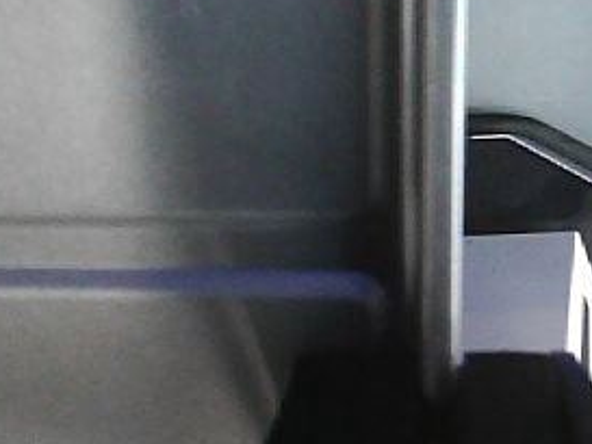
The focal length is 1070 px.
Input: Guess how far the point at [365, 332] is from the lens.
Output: approximately 12.6 cm
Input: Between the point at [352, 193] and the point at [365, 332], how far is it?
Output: approximately 1.7 cm
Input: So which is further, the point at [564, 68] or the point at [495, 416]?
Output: the point at [564, 68]
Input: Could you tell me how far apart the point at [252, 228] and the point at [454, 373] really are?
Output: approximately 3.0 cm
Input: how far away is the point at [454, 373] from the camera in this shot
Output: approximately 11.4 cm
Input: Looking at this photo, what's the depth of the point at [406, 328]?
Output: approximately 12.2 cm
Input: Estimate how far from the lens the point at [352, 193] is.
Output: approximately 12.1 cm
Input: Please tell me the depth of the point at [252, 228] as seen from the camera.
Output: approximately 12.7 cm
